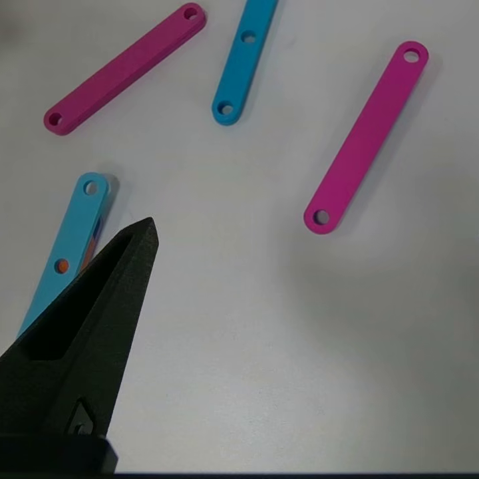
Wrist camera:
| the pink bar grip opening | 20 millimetres |
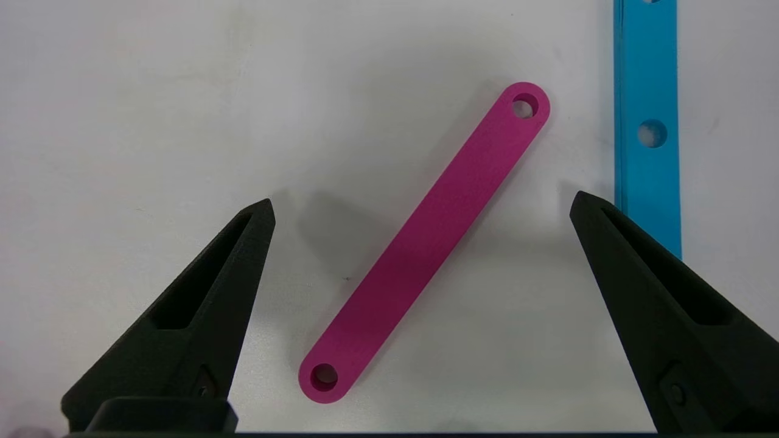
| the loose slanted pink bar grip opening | 18 millimetres |
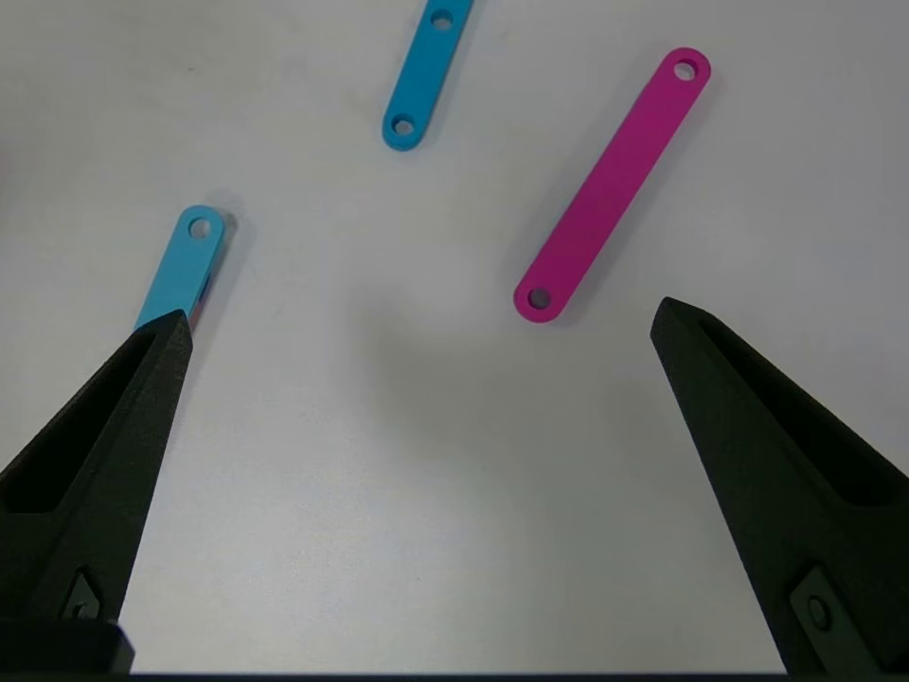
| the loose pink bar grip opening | 19 millimetres |
